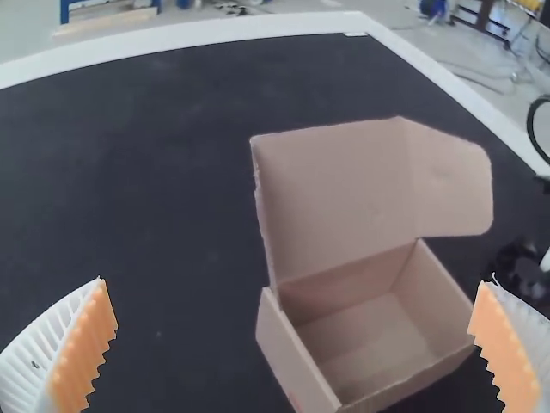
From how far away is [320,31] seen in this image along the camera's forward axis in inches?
42.56

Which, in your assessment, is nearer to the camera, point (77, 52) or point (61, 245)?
point (61, 245)

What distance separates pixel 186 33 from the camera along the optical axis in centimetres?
96.9

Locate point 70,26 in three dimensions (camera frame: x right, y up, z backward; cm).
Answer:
(-154.4, 128.4, -262.8)

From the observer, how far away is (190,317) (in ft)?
1.512

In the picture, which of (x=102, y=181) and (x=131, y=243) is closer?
(x=131, y=243)

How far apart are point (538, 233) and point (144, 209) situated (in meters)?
0.576

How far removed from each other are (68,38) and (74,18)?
37.5 cm

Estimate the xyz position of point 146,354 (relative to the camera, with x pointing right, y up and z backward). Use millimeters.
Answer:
(-145, -135, -419)

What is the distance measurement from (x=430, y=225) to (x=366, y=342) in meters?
0.137

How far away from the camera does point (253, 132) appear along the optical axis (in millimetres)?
711

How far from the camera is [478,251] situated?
1.976ft

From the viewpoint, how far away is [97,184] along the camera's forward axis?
0.575 metres

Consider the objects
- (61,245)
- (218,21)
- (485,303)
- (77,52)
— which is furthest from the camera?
(218,21)

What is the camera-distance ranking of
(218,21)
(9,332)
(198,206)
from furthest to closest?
(218,21) > (198,206) > (9,332)

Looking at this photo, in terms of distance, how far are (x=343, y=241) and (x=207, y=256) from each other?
0.177 metres

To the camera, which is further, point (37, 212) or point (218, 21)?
point (218, 21)

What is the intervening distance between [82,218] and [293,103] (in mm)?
419

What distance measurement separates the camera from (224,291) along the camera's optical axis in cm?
49.2

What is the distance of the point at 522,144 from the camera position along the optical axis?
85.5cm

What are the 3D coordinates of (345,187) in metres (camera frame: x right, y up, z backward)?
(0.043, 0.024, -0.411)

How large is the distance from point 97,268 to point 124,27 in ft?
9.347

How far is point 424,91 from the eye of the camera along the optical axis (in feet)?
3.046
